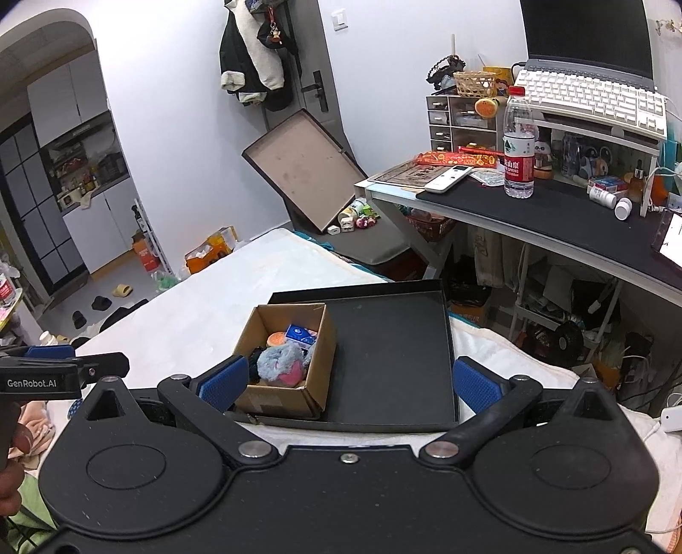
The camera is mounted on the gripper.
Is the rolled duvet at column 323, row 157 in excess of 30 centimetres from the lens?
There isn't a rolled duvet in this view.
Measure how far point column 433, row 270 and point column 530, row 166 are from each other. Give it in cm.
Somewhere around 58.6 centimetres.
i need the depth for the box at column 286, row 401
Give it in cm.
Around 45.9 centimetres.
